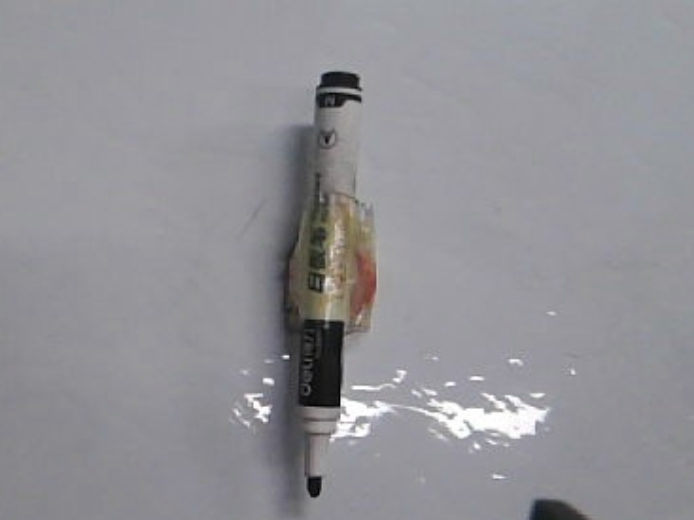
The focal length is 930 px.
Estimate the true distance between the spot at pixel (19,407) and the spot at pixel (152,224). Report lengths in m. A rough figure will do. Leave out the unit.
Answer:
0.08
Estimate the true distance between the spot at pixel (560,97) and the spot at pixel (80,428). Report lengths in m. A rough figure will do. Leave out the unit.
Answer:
0.21
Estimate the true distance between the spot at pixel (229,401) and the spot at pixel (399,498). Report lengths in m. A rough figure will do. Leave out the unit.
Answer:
0.07
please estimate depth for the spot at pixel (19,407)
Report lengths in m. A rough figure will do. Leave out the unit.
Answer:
0.31
